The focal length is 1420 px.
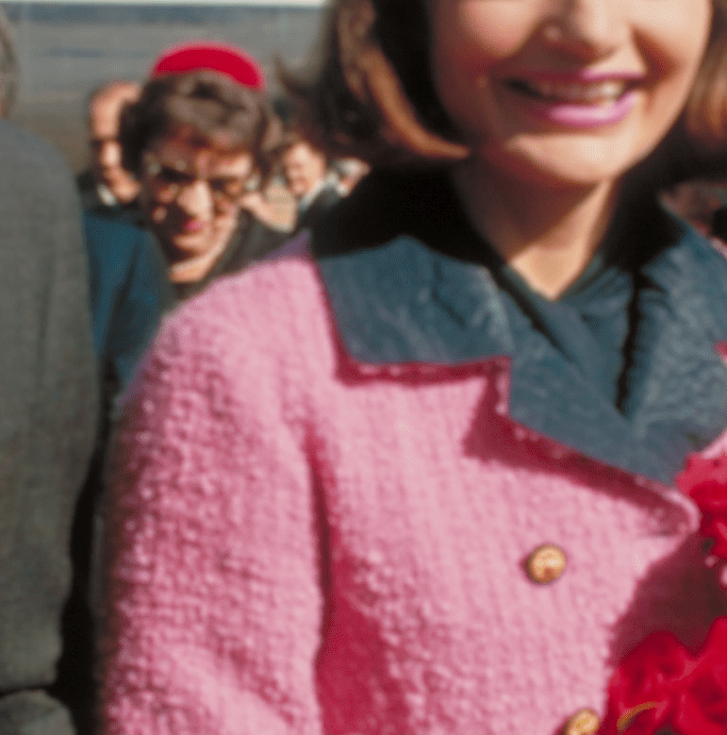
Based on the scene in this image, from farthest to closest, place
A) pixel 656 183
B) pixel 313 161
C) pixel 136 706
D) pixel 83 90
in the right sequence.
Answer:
pixel 83 90, pixel 313 161, pixel 656 183, pixel 136 706

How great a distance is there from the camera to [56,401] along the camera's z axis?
1.26 meters

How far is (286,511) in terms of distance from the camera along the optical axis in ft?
3.79

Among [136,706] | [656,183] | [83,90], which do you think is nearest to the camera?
[136,706]

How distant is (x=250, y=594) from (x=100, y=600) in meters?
0.22

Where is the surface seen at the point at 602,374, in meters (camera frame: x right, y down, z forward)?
(0.22, 0.00, 1.33)

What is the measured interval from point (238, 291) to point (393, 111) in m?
0.21

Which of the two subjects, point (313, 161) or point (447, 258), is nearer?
point (447, 258)

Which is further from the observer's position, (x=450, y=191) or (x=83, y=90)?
(x=83, y=90)

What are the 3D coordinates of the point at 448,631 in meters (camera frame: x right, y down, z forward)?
(0.07, 0.21, 1.17)

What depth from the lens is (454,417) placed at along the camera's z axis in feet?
3.99

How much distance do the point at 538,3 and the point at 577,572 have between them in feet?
1.56

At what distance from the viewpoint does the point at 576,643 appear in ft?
3.91

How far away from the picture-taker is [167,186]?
12.7 ft

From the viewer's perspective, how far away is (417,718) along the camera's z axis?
3.89ft

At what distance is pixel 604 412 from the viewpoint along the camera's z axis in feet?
4.01

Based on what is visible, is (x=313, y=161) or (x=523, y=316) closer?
(x=523, y=316)

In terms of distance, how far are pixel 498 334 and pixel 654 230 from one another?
30 centimetres

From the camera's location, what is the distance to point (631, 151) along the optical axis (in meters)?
1.24

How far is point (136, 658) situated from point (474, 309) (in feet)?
1.33

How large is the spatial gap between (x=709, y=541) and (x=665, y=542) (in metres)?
0.08

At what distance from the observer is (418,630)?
1.17 m

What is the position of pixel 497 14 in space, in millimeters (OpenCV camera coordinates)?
(112, -295, 1167)
